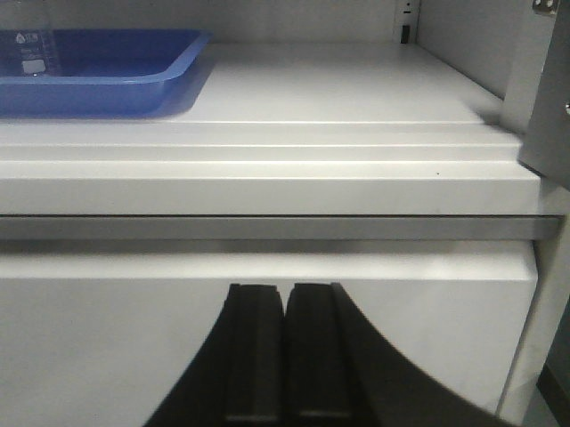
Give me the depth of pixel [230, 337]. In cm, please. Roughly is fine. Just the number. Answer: 9
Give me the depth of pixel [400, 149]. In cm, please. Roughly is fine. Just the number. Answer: 27
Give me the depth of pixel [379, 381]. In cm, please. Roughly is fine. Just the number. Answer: 7
